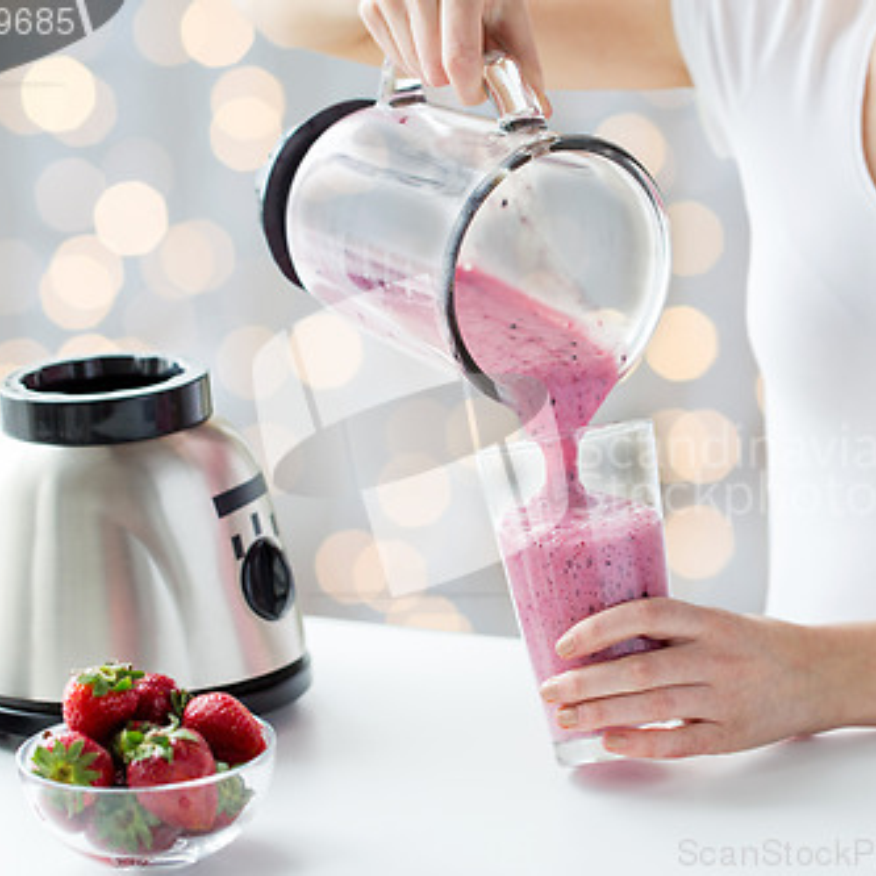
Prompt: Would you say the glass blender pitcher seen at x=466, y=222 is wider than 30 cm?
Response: no

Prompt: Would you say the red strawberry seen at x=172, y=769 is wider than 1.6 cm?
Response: yes

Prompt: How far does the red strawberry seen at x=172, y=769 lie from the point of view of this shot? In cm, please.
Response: 111.6 cm

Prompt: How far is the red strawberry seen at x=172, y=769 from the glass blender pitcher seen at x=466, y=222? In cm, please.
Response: 28.9 cm

